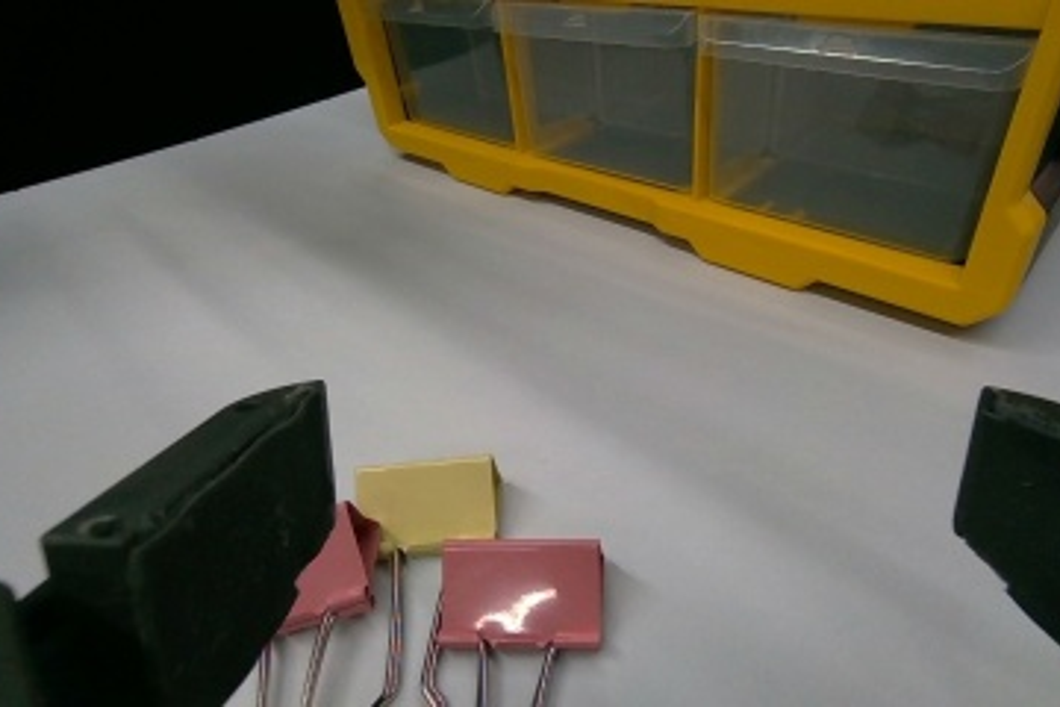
[request] Any idea how far the organizer at (837, 139) is from the yellow clip at (431, 499)? Say it as you would aloud.
[reply] Twenty centimetres
[request] Let me know whether the yellow clip at (431, 499) exceeds 5 centimetres in width.
[reply] No
[request] Whats the length of the yellow clip at (431, 499)
Say it as you would aloud.
[reply] Four centimetres
[request] Say which is more distant from the camera: the yellow clip at (431, 499) or the organizer at (837, 139).
[reply] The organizer
